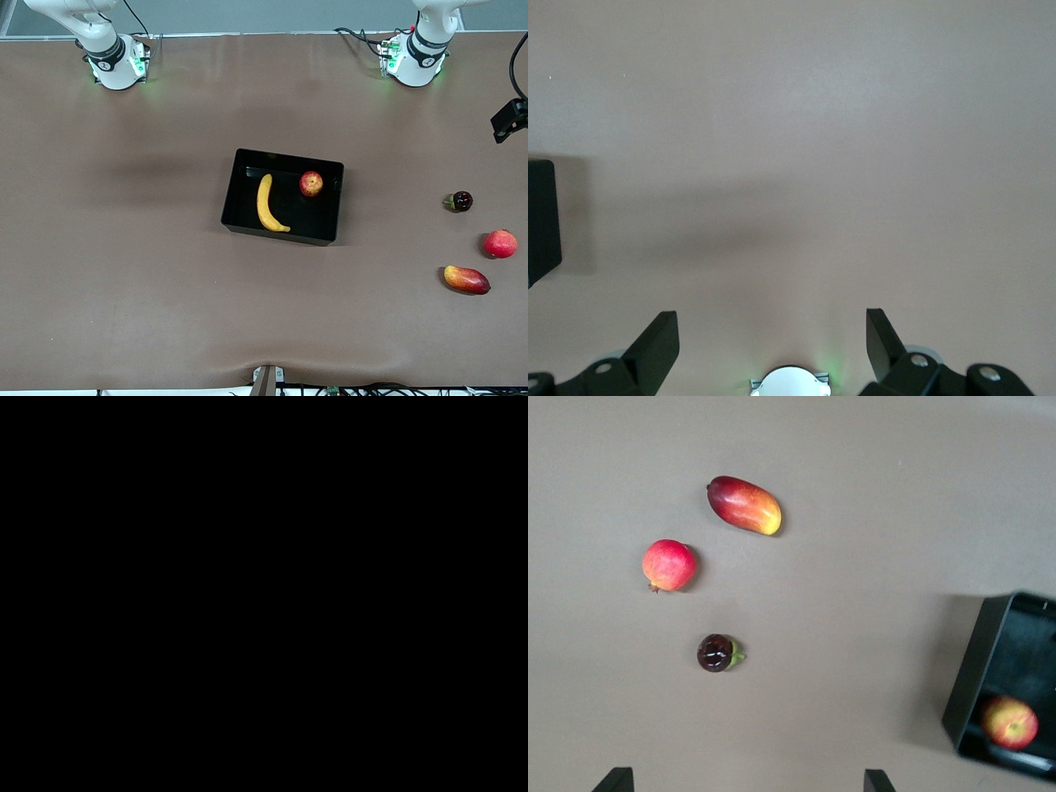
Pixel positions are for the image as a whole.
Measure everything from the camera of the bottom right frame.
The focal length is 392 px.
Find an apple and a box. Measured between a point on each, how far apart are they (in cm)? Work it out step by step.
Apple: at (1010, 723), depth ≈ 56.0 cm
Box: at (978, 669), depth ≈ 53.7 cm
Offset across the image ≈ 9.9 cm
Depth offset = 56.0 - 53.7 = 2.3 cm
Straight-line distance = √(offset across the image² + depth offset²) = √(9.9² + 2.3²) = 10.2 cm
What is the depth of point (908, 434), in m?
0.580
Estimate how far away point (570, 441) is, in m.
0.644
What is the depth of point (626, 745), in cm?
71.1
